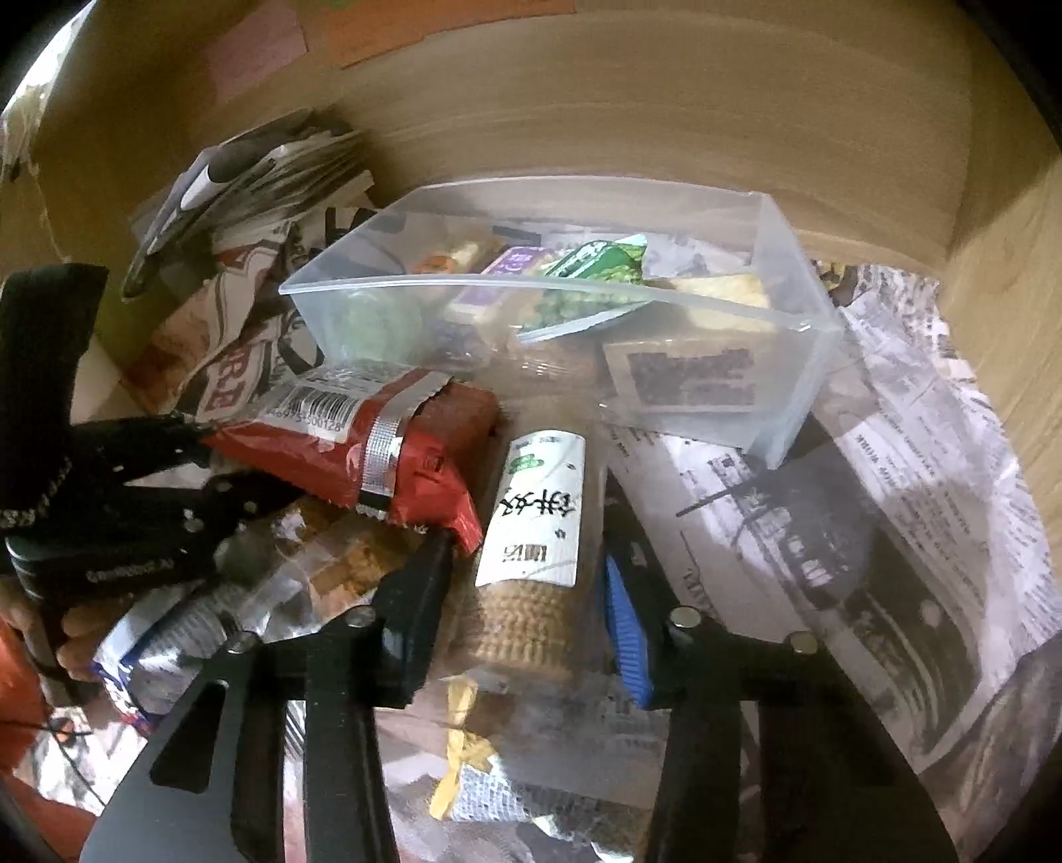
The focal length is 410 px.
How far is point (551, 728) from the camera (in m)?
0.103
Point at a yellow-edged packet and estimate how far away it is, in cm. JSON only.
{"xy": [464, 750], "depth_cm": 10.0}
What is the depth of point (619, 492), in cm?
15.9
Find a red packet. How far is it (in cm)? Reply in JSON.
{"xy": [372, 437], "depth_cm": 11.7}
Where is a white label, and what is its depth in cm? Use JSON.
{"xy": [537, 504], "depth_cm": 10.7}
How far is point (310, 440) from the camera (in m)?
0.121
